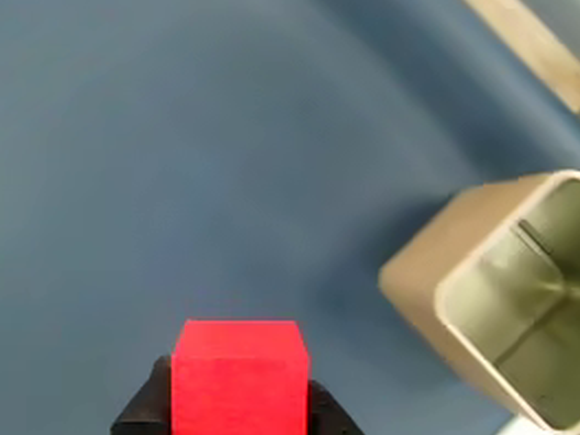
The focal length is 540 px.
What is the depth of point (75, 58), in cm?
26.1
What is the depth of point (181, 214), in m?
0.27
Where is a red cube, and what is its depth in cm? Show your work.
Location: (240, 370)
Endpoints: (172, 403), (306, 403)
Apparent size = 306 - 172 = 134 px
Actual size ≈ 3.2 cm
Distance = focal length × actual size / apparent size = 540 × 3.2 / 134 = 12.9 cm
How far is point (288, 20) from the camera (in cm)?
26.7
